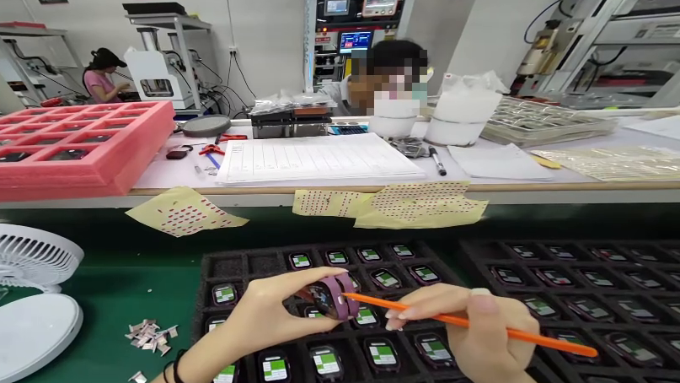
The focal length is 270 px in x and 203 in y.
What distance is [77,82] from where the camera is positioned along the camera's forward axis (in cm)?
239.9

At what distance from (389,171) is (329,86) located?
878 mm

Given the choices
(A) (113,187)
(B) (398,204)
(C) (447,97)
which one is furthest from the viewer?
(C) (447,97)

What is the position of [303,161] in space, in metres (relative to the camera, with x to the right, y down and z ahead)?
(-0.060, -0.063, 0.437)

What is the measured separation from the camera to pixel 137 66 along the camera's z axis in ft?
5.858

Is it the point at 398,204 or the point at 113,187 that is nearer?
the point at 113,187

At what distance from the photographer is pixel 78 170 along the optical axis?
0.251 meters

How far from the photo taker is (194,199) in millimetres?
362

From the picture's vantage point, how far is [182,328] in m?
0.357

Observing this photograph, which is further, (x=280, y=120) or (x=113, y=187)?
(x=280, y=120)

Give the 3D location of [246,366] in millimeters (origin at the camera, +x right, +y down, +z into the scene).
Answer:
(-114, 293, 305)

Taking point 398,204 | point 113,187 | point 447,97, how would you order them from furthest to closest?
point 447,97, point 398,204, point 113,187

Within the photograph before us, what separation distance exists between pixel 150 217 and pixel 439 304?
41.1 centimetres

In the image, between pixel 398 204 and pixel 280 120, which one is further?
pixel 280 120

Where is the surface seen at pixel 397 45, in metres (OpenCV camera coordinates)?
(0.165, -0.592, 0.930)

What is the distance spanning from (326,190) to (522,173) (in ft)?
0.928

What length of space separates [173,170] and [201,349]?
0.331 meters

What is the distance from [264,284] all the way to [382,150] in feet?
1.219

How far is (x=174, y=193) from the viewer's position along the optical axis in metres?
0.346

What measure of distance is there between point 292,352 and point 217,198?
0.294 meters

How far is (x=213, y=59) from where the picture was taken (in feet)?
8.737

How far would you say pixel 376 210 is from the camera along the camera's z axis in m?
0.432

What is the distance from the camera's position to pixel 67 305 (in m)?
0.323
